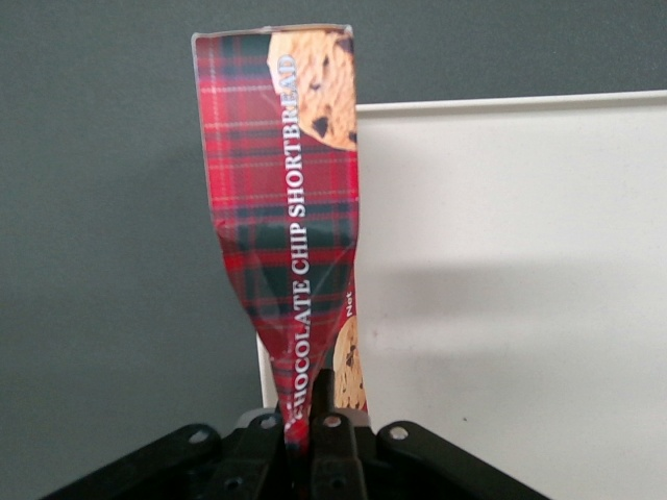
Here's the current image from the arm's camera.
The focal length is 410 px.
Q: Any red cookie box in view?
A: Yes.
